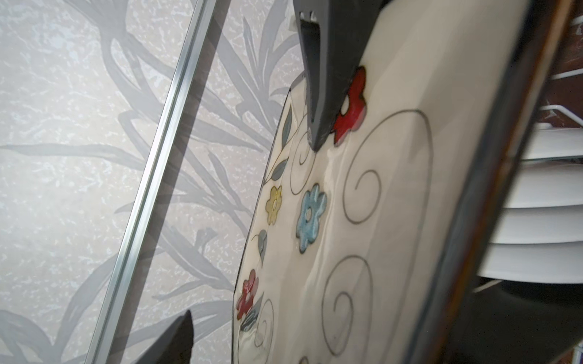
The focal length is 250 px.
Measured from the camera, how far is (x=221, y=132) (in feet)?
1.59

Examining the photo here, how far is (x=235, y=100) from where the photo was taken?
1.623 ft

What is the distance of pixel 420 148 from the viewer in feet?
0.22

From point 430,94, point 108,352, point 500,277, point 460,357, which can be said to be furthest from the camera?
point 108,352

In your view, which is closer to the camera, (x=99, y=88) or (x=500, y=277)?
(x=500, y=277)

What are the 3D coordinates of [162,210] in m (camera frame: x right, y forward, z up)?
(-0.240, 0.441, -0.050)

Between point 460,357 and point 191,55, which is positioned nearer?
point 460,357

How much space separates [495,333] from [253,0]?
59.0 centimetres

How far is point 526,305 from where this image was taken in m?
0.14

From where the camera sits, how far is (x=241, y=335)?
18.7cm

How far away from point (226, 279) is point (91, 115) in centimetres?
36.9

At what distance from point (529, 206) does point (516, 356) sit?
0.09m

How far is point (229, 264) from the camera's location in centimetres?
49.9

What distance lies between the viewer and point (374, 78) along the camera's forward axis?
3.77 inches

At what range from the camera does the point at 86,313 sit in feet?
1.28

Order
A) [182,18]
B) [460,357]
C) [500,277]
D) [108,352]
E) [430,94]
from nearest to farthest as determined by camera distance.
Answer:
[430,94], [460,357], [500,277], [108,352], [182,18]

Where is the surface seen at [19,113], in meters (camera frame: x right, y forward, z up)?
(-0.414, 0.348, 0.097)

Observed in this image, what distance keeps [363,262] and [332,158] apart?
0.179 feet

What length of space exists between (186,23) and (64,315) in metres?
0.52

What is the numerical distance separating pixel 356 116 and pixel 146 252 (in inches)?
18.14

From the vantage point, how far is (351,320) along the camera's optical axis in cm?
7.9

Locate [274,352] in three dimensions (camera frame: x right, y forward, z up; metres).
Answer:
(-0.010, 0.130, -0.086)

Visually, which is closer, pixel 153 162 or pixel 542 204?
pixel 542 204
